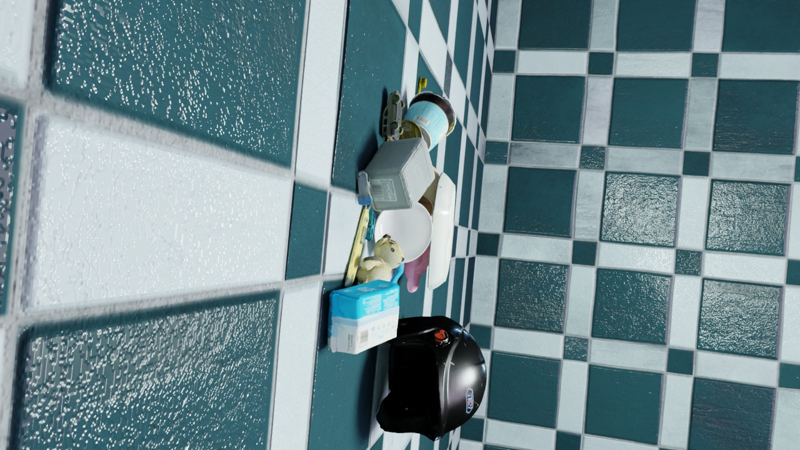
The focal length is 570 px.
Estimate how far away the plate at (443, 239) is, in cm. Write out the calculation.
Edge pixels: (446, 174), (437, 288)
Actual span ≈ 24.8 cm
Span in the image = sqrt((446 - 437)^2 + (288 - 174)^2) = 114 px
Depth = focal length * actual span / span in the image = 570 * 24.8 / 114 = 124.0 cm
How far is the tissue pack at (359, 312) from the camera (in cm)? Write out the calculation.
Edge pixels: (359, 284), (358, 353)
Actual span ≈ 10.7 cm
Span in the image = sqrt((359 - 358)^2 + (353 - 284)^2) = 69 px
Depth = focal length * actual span / span in the image = 570 * 10.7 / 69 = 88.4 cm
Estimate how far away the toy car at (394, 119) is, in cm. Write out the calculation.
Edge pixels: (395, 91), (390, 141)
Actual span ≈ 9.3 cm
Span in the image = sqrt((395 - 390)^2 + (141 - 91)^2) = 50 px
Depth = focal length * actual span / span in the image = 570 * 9.3 / 50 = 106.0 cm
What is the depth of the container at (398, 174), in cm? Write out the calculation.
Edge pixels: (398, 140), (398, 209)
Actual span ≈ 12.1 cm
Span in the image = 209 - 140 = 69 px
Depth = focal length * actual span / span in the image = 570 * 12.1 / 69 = 100.0 cm
